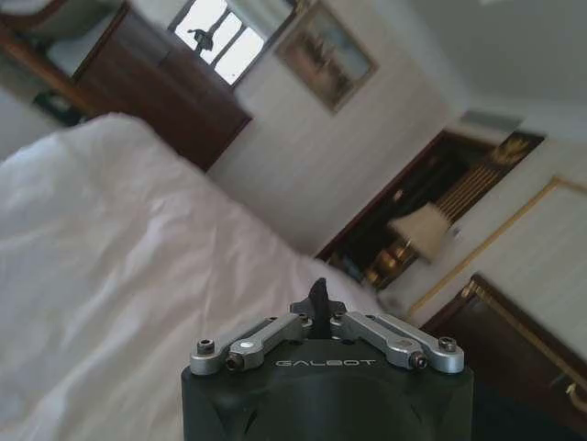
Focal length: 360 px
Input: Is the spot at pixel <171, 99> less than 500 centimeters from the camera? (Y/N)
Output: Y
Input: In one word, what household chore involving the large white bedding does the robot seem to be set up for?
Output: Bedmaking
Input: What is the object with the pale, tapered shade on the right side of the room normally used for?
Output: Lighting the room
Input: From this vantage point, how far off is the spot at pixel <454, 114>?
Output: 362 centimeters
Input: i need the depth for the white duvet located at <91, 266>
Output: 62 centimeters
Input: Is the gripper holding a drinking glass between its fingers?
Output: No, it isn't holding a glass
Input: From where the camera sits, does the spot at pixel <447, 296> lie nearer than the spot at pixel <202, 118>? (Y/N)
Output: Y
